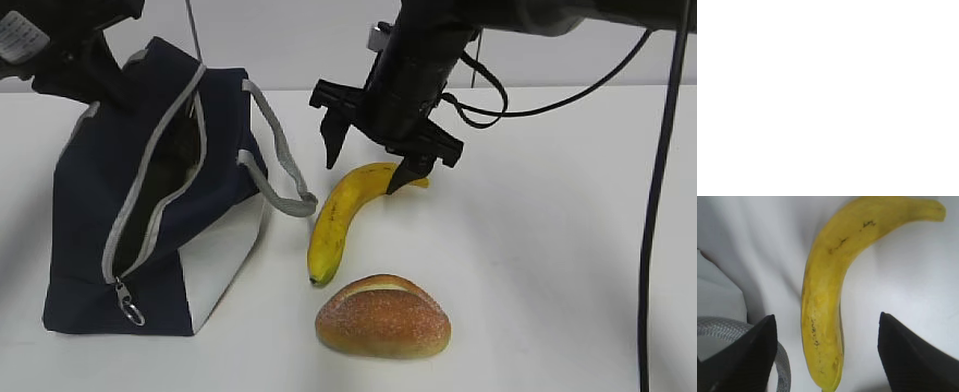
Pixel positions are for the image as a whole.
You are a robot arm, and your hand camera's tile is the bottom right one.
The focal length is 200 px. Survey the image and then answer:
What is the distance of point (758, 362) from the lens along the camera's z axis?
0.092 metres

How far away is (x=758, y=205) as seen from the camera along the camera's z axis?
195 millimetres

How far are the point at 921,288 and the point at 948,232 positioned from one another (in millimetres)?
48

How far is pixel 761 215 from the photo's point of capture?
7.77 inches

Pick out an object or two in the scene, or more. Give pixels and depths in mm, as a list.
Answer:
- banana [832, 298]: 163 mm

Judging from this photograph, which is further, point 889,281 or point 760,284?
point 760,284

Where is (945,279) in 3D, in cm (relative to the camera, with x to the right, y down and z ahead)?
(9.3, -0.5, 16.2)

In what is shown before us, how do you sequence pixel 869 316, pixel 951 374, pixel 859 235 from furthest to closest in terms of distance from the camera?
pixel 869 316 > pixel 859 235 > pixel 951 374

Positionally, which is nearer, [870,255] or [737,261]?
[870,255]

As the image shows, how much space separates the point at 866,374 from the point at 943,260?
13.6 centimetres

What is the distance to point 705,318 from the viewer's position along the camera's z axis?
0.138 m

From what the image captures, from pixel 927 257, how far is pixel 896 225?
4.3 cm

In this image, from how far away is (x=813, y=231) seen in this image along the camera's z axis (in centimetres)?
18.4

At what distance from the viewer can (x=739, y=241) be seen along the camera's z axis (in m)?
0.214

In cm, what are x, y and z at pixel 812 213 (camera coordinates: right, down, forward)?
(-1.5, -6.6, 18.0)

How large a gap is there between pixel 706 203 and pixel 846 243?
0.549 feet

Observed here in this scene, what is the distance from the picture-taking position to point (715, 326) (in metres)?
0.136

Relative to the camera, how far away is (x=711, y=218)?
21.7cm
